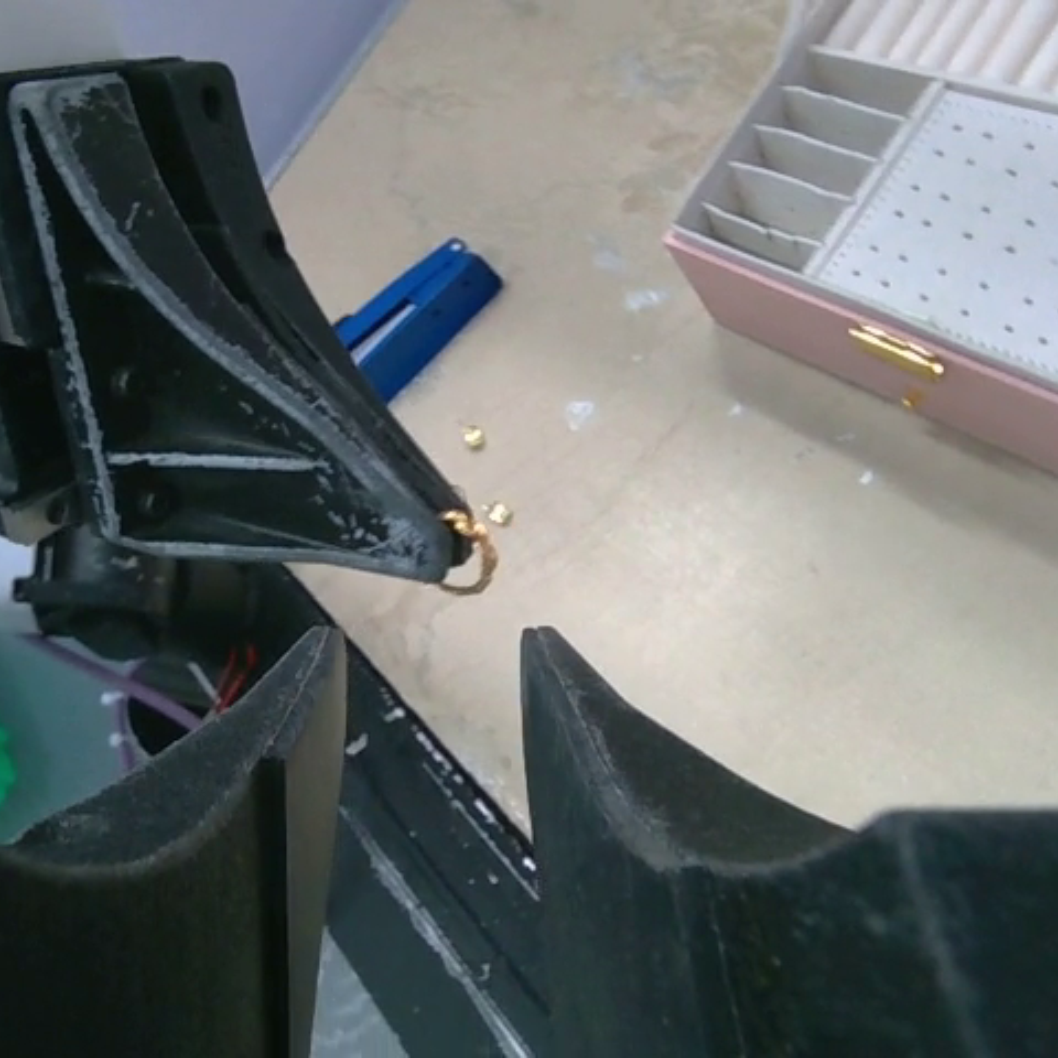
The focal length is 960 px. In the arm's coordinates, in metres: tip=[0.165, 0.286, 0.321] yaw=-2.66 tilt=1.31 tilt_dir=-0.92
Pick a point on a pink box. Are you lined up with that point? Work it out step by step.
Pink box: pixel (1010, 424)
Where the gripper would land if it went straight down: (831, 806)
Offset right in the image ≈ 0.093 m
Offset up in the image ≈ 0.134 m
Image right, in the arm's axes = (cos(yaw), sin(yaw)) = (cos(-2.66), sin(-2.66)) = (-0.886, -0.463)
Image up, in the arm's axes = (-sin(yaw), cos(yaw)) = (0.463, -0.886)
Move = offset right × image right + offset up × image up = 0.093 × (-0.886, -0.463) + 0.134 × (0.463, -0.886) = (-0.020, -0.162) m
New position = tip + move = (0.165, 0.286) + (-0.020, -0.162) = (0.145, 0.124) m
Distance to move = √((-0.020)² + (-0.162)²) = 0.163 m
Lined up (within 0.02 m)? 0.163 ≥ 0.02, so no
